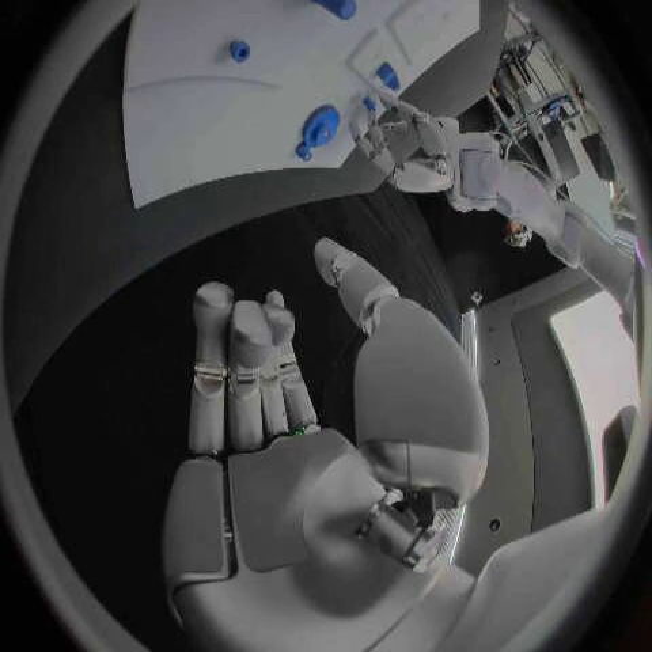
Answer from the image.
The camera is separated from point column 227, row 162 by 6.7 in.
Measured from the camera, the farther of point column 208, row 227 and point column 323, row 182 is point column 323, row 182.
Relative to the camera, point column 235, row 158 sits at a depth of 6.9 in.
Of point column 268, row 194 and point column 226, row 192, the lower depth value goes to point column 226, row 192.
